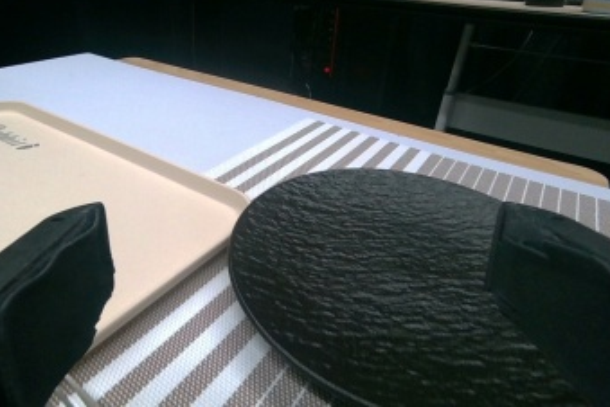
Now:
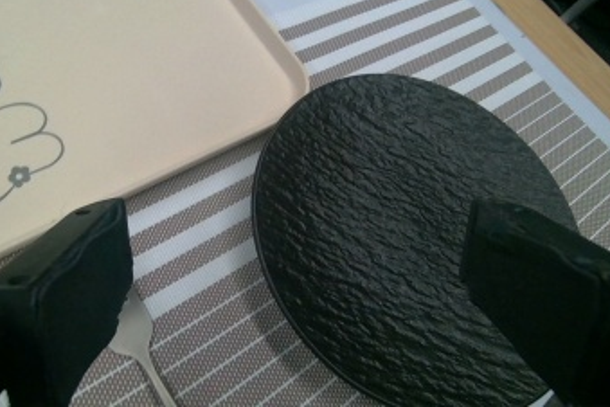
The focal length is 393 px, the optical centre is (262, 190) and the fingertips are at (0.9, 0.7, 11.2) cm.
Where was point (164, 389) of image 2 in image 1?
out of view
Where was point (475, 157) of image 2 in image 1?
[418, 206]
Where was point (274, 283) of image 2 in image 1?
[295, 357]
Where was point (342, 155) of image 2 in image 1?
[305, 240]
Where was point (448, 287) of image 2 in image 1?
[471, 307]
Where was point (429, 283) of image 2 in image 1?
[449, 312]
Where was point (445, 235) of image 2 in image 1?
[434, 268]
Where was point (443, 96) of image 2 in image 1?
[365, 174]
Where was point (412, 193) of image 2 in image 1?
[384, 248]
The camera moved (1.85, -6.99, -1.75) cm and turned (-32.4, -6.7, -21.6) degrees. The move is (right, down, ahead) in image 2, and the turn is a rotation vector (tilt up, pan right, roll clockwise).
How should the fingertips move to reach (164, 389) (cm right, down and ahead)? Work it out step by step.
Same point in image 1: out of view, so can't triangulate
Depth by eye ≈ 18.7 cm
Right of the camera = (x - centre x) * depth / focal length = (164 - 262) * 18.7 / 393 = -4.7 cm
Down from the camera = (y - centre y) * depth / focal length = (389 - 190) * 18.7 / 393 = 9.5 cm
From the fingertips = (right, down, depth) - fingertips = (-4.7, 9.5, 18.7) - (0.9, 0.7, 11.2) = (-5.6, 8.8, 7.5) cm
Between the fingers? no
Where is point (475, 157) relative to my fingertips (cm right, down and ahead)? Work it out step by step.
Same point in image 1: (418, 206)
Lens distortion: small
Without the rotation = (418, 206) rotated by (32.4, 6.7, 21.6) degrees = (520, 45)
Parallax in y = 45 - 157 = -112 px
Pixels from centre = 45 - 190 = -145 px
Depth = (focal length * move down - pixels from centre * move ahead) / parallax = (393 * (-6.99) - (-145) * (-1.75)) / (-112) = (-2747.07 - 253.75) / (-112) = -3000.82 / (-112) = 26.8 cm
Right of the camera ≈ 14.7 cm
Down from the camera ≈ -2.3 cm
From the fingertips = (right, down, depth) - fingertips = (14.7, -2.3, 26.8) - (0.9, 0.7, 11.2) = (13.8, -3.0, 15.6) cm
Between the fingers? no
